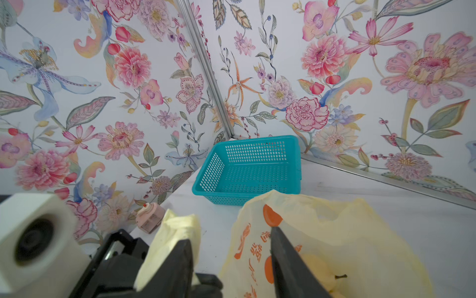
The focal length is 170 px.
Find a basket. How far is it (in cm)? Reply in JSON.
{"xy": [247, 168], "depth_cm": 72.0}
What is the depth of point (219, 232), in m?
0.538
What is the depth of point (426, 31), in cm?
33.3
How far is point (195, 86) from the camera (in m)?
0.808
